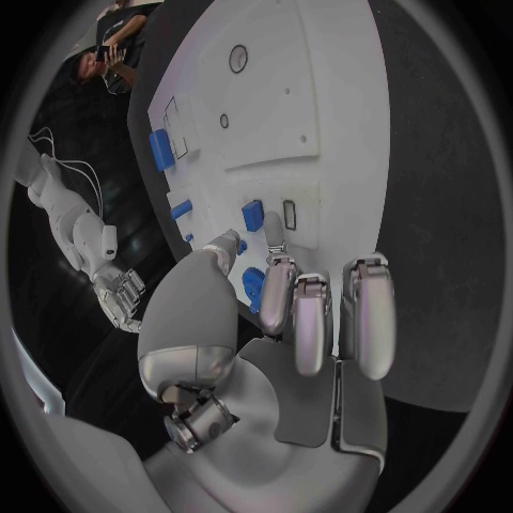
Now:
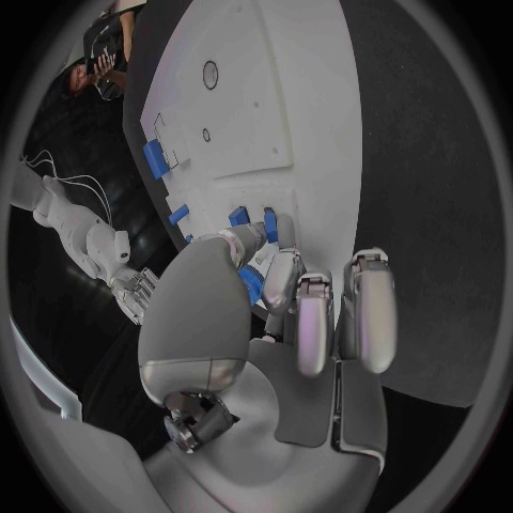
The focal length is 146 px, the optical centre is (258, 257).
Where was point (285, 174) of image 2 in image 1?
[310, 166]
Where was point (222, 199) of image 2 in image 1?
[234, 192]
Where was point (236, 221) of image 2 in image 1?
[250, 215]
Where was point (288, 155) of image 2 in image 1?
[317, 144]
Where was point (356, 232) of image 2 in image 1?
[380, 228]
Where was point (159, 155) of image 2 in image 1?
[165, 145]
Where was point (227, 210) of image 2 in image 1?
[238, 204]
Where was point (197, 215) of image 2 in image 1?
[200, 212]
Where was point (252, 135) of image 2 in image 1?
[279, 121]
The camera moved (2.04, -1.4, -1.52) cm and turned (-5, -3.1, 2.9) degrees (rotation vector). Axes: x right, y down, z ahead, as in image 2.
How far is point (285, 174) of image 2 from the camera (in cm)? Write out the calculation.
Match in image 1: (310, 166)
Lens distortion: too large to triangulate
Estimated depth ~ 10.7 cm
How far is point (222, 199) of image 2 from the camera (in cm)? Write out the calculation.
Match in image 1: (234, 192)
Lens distortion: too large to triangulate
Estimated depth ~ 16.2 cm
